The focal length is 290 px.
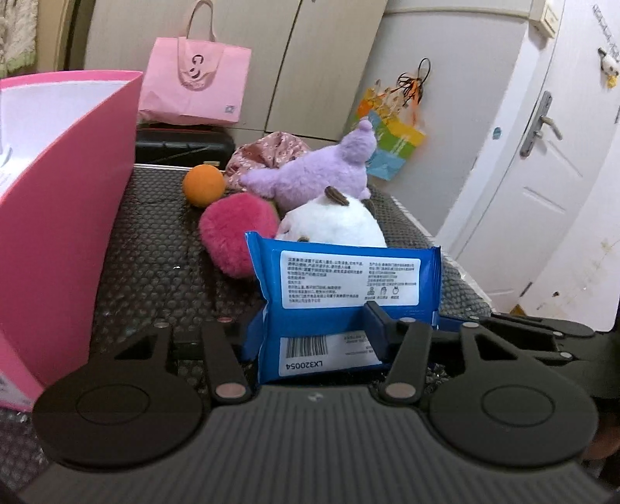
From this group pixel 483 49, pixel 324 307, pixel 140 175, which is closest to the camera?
pixel 324 307

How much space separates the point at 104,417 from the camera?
0.131 feet

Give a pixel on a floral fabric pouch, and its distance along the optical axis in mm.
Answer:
(267, 153), 272 mm

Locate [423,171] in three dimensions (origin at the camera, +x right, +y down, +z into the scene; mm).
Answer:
(328, -204, 799)

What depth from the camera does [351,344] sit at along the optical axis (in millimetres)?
155

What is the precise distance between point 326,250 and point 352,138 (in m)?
0.089

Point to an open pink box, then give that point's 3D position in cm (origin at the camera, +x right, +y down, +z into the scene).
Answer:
(73, 217), at (-11.3, -1.1, 10.1)

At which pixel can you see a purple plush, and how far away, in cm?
[310, 174], 20.2 cm

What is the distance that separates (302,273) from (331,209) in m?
0.055

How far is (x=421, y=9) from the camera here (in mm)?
744

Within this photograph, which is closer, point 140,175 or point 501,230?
point 140,175

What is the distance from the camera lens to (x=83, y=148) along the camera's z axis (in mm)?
104

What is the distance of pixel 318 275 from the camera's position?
0.152 metres

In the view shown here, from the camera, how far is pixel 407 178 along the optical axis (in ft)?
2.828

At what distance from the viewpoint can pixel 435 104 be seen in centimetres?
74.4

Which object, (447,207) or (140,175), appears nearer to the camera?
(140,175)

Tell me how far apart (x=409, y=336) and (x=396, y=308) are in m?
0.080

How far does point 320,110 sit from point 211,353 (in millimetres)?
1147

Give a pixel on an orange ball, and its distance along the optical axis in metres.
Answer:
(203,185), 0.241 metres

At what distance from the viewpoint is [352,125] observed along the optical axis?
0.955 m

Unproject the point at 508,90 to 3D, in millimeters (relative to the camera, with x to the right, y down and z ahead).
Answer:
(487, -370, 525)

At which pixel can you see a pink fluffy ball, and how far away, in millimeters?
[236,232], 188 millimeters

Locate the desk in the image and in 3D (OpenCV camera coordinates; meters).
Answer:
[155,248], at (-0.122, 0.007, 0.199)
